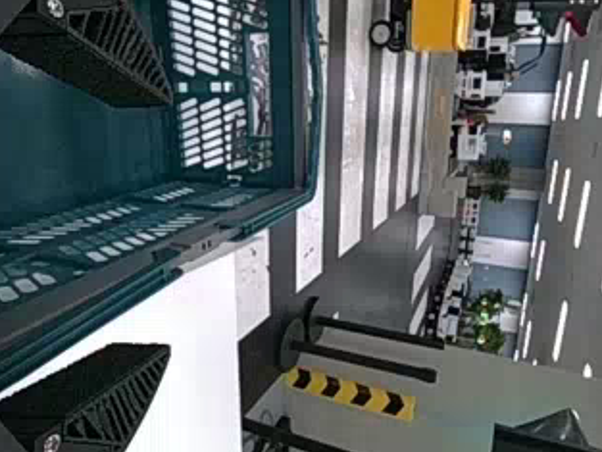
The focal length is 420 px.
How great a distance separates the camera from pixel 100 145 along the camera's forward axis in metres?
0.355

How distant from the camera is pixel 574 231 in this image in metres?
7.658

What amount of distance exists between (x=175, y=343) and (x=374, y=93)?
3.411 meters

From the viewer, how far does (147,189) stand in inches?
15.84

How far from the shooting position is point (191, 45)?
0.388m

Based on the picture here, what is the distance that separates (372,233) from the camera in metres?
4.024

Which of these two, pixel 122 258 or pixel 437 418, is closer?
pixel 122 258

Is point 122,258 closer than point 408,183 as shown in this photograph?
Yes

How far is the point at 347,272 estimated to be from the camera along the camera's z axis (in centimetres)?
346.6

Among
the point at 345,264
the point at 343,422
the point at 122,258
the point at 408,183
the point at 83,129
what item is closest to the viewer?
the point at 122,258

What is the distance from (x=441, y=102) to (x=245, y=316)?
5.765 metres

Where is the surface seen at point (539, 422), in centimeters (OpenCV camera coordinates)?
(92.5, 76.2, 154.9)

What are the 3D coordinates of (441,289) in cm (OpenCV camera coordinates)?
(345.6, 156.2, 1004.2)

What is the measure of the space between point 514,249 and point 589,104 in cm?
653.9

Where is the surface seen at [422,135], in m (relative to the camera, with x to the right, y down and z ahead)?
(1.720, -1.281, 5.801)

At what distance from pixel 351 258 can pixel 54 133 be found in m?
3.282

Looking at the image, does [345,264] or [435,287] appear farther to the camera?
[435,287]

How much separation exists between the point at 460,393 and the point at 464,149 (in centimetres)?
684.9

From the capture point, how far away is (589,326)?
229.09 inches

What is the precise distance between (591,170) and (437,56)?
3591 millimetres

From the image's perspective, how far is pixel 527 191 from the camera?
1285.5cm

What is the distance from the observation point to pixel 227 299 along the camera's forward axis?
561 mm

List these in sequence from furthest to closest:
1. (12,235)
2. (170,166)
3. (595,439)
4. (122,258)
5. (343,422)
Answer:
(343,422) > (595,439) > (170,166) > (12,235) > (122,258)
